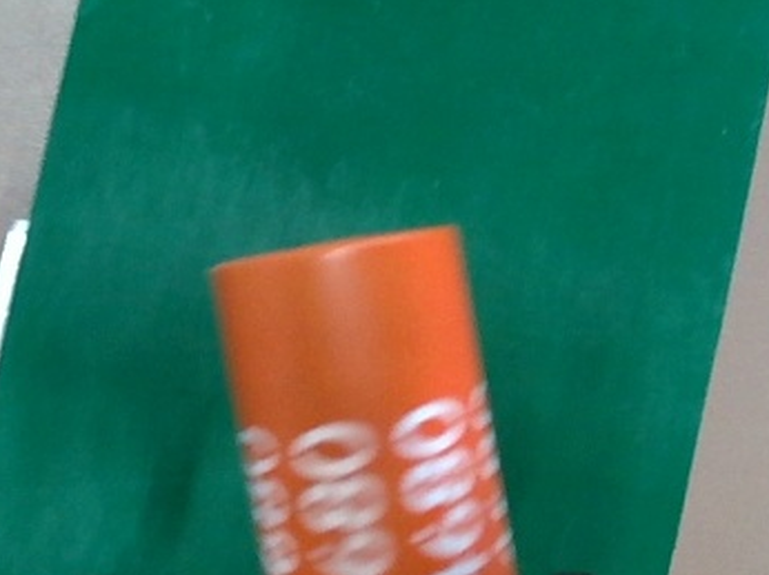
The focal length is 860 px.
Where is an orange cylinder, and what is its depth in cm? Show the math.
Pixel: (347, 336)
Opposite edges: (251, 501), (496, 459)
Size in pixels = sqrt((496 - 251)^2 + (501 - 459)^2) = 249 px
True size ≈ 3.8 cm
Depth = focal length * true size / size in pixels = 860 * 3.8 / 249 = 13.1 cm
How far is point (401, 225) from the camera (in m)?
0.18
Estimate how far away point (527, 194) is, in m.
0.18
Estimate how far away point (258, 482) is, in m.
0.13
